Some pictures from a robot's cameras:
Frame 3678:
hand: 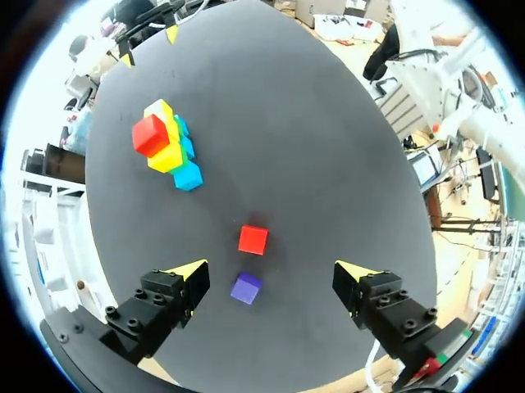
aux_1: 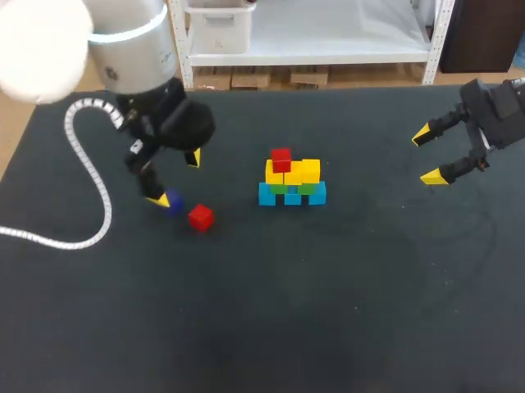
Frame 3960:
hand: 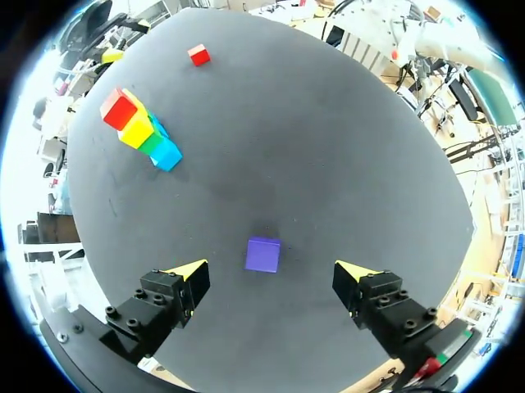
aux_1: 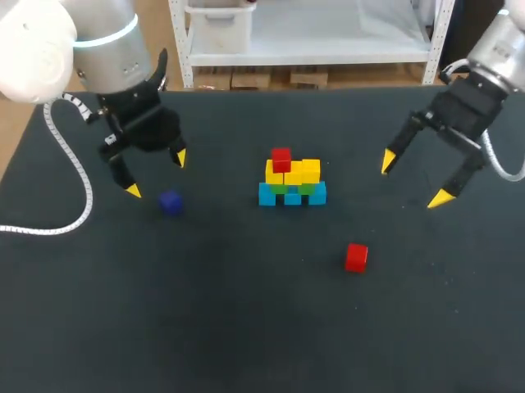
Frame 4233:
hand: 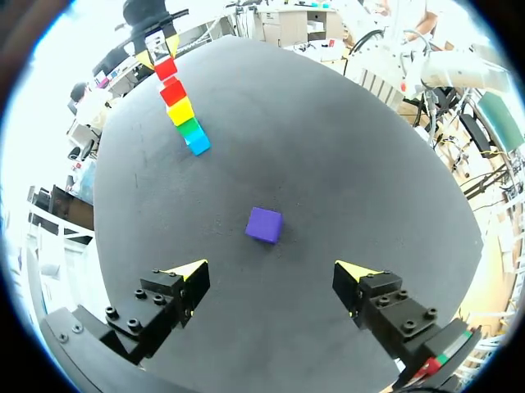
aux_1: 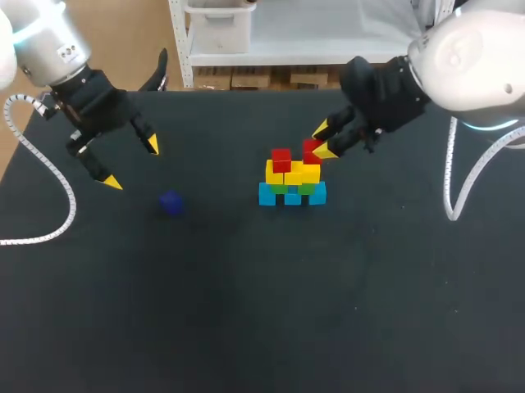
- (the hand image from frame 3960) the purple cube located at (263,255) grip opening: 3.2 cm
